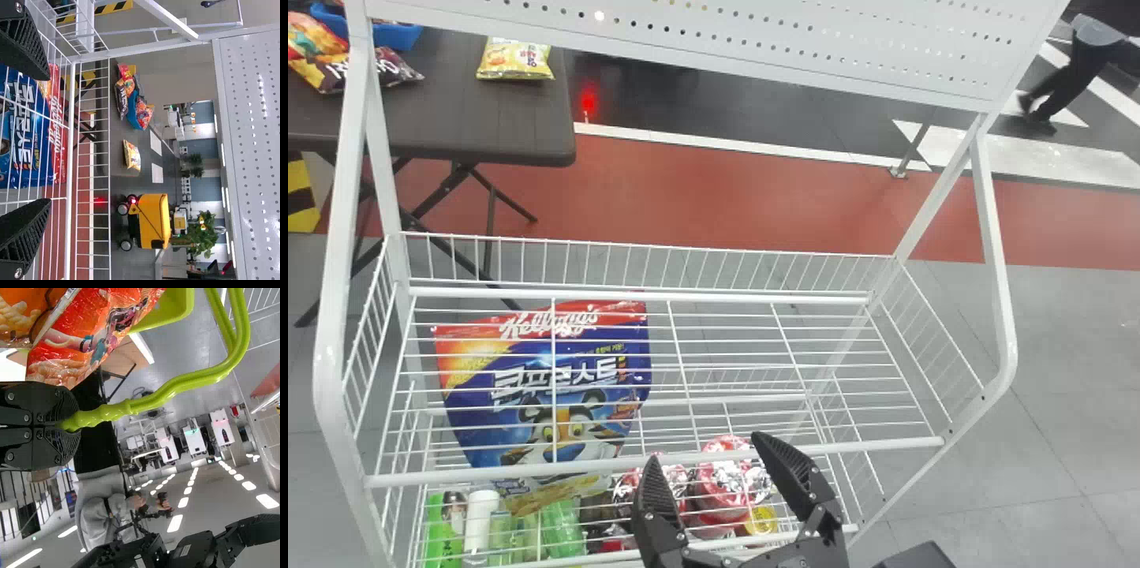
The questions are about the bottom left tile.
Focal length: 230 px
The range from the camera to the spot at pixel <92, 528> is 158.2cm.
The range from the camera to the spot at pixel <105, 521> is 160.5cm.
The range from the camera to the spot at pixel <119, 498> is 164.1cm.
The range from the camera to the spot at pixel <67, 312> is 20.0cm.
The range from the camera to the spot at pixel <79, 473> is 172.3cm.
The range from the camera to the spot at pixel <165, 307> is 38.6cm.
